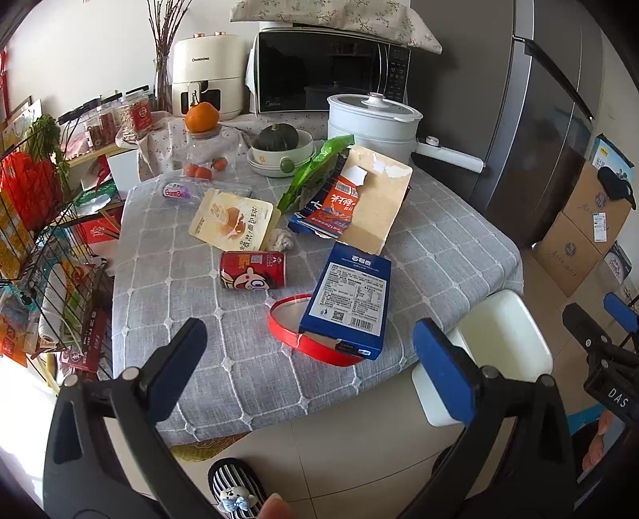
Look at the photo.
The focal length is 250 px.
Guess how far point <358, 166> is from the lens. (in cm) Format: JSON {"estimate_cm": 40.6}
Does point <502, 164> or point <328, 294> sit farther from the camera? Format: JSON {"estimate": "point <502, 164>"}
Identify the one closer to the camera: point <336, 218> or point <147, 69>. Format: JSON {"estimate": "point <336, 218>"}
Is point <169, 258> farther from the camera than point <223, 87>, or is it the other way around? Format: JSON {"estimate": "point <223, 87>"}
